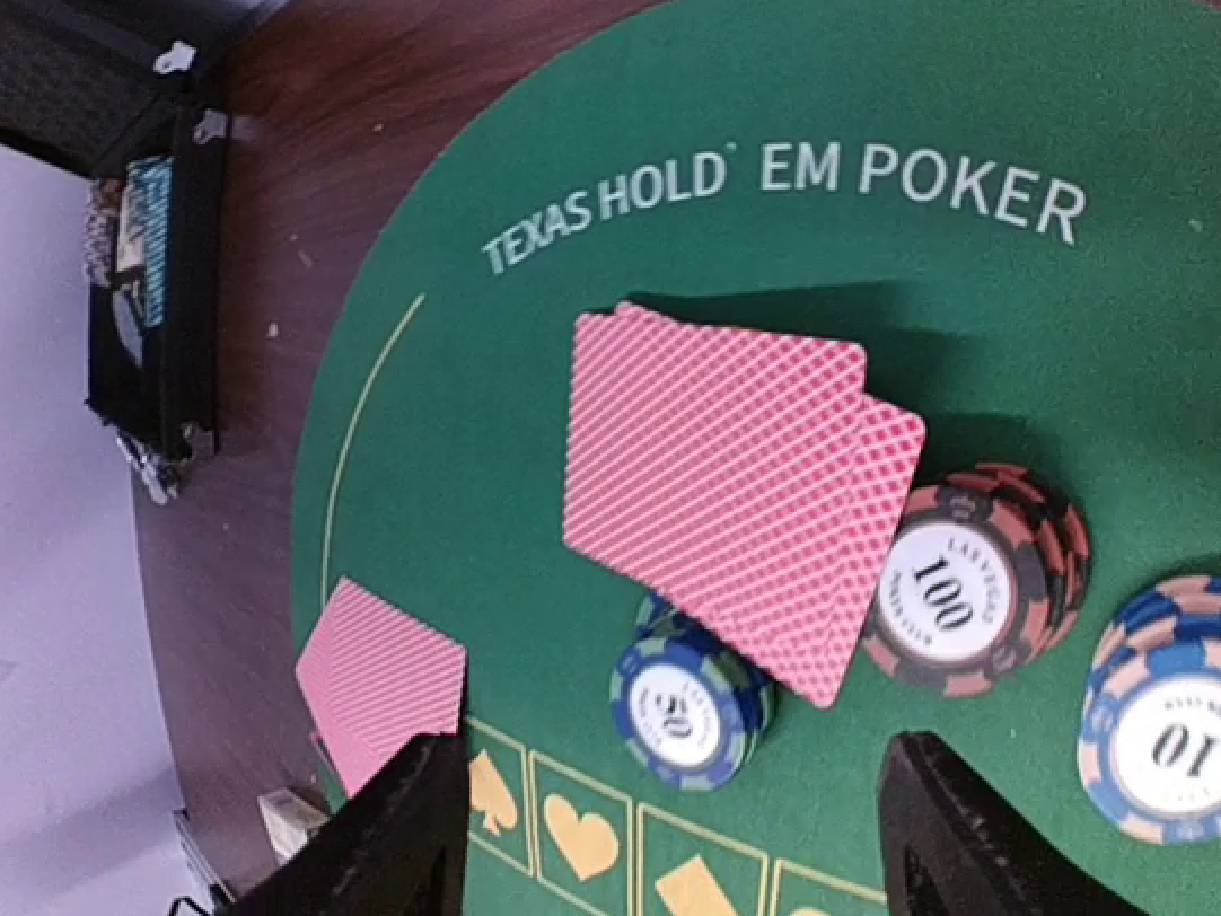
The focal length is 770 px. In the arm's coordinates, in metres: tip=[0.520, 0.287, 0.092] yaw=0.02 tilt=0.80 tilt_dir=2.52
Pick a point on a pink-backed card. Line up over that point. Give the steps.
Pink-backed card: at (382, 680)
Going straight down, the gripper lands at: (865, 658)
Offset right in the picture ≈ -0.196 m
Offset up in the picture ≈ -0.056 m
Picture right, in the arm's axes = (cos(yaw), sin(yaw)) = (cos(0.02), sin(0.02)) = (1.000, 0.020)
Picture up, in the arm's axes = (-sin(yaw), cos(yaw)) = (-0.020, 1.000)
Move = offset right × picture right + offset up × picture up = -0.196 × (1.000, 0.020) + (-0.056) × (-0.020, 1.000) = (-0.195, -0.060) m
Target = tip + move = (0.520, 0.287) + (-0.195, -0.060) = (0.325, 0.227) m
Length of the move = √((-0.195)² + (-0.060)²) = 0.204 m
Already lined up (within 0.02 m)? 0.204 ≥ 0.02, so no
